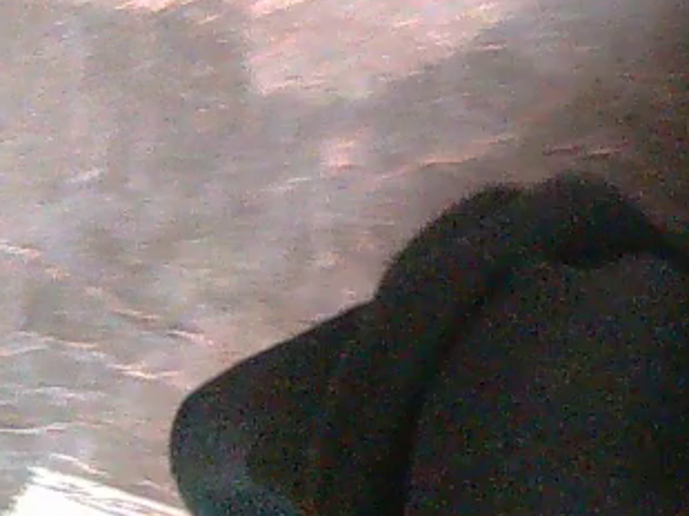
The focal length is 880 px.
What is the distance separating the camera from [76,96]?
7.06 inches

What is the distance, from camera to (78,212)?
184 millimetres

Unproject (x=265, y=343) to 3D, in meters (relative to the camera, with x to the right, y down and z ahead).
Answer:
(-0.017, 0.018, 0.197)

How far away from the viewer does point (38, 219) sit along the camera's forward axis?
7.21 inches

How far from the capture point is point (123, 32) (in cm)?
17.8

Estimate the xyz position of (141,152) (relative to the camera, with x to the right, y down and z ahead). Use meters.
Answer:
(-0.041, -0.022, 0.184)

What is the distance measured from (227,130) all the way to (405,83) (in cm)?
4.0

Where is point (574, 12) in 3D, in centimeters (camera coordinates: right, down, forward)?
(5.3, -5.7, 19.4)

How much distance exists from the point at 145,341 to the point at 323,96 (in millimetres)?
64

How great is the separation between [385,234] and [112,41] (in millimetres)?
70

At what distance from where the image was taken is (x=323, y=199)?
0.193m

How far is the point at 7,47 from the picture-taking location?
0.575ft

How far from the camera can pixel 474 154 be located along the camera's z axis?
197 millimetres

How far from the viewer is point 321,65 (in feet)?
0.612

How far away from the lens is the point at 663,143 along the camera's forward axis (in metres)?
0.205

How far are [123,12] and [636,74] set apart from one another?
116 mm

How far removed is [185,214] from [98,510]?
66 mm

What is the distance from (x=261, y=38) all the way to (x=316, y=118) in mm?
20
